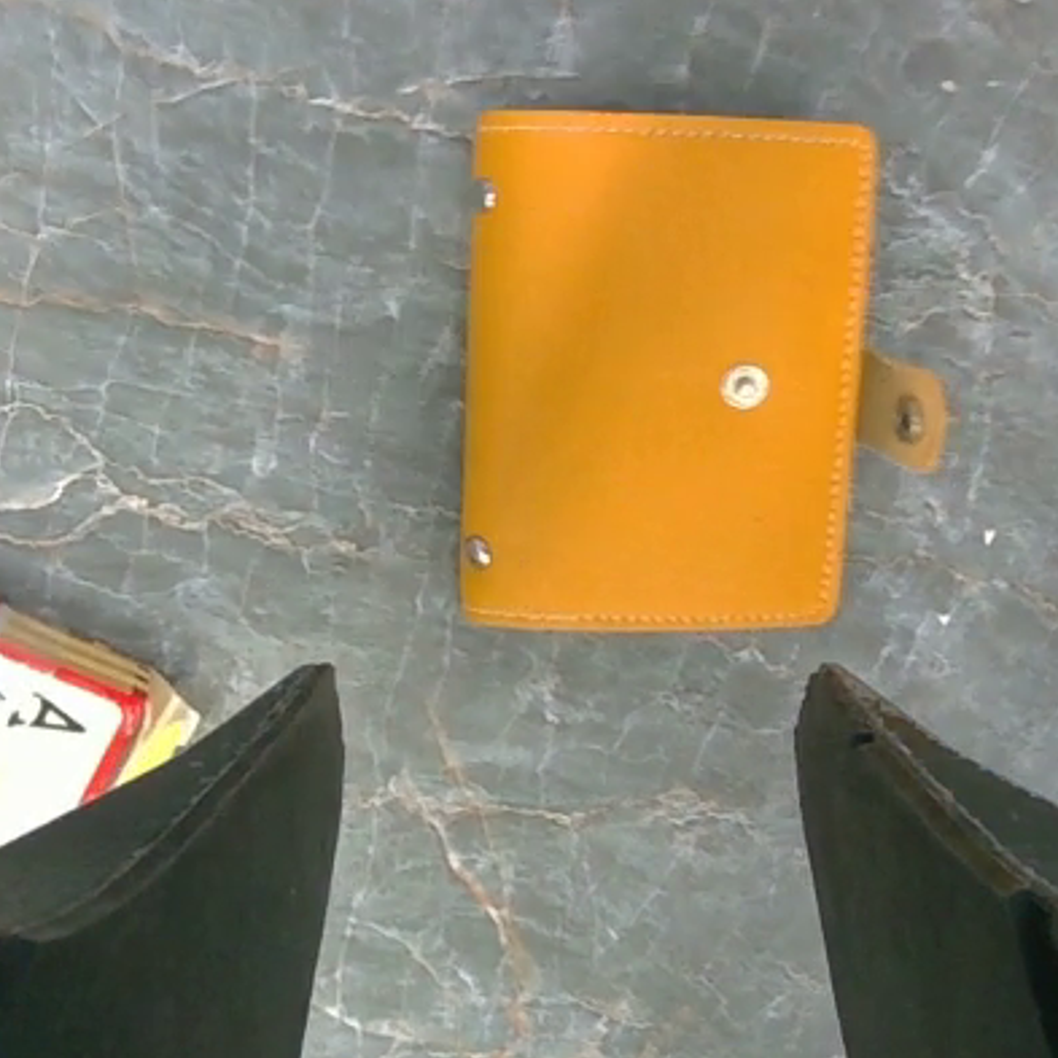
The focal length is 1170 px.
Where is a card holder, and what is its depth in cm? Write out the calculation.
Position in the image: (671, 378)
Edge pixels: (699, 629), (710, 117)
Apparent size = √((710 − 699)² + (629 − 117)²) = 512 px
True size ≈ 10.3 cm
Distance from the camera = focal length × true size ÷ apparent size = 1170 × 10.3 ÷ 512 = 23.5 cm
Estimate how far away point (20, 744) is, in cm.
21.7
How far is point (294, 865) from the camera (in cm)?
11.9
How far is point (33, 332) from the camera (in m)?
0.22
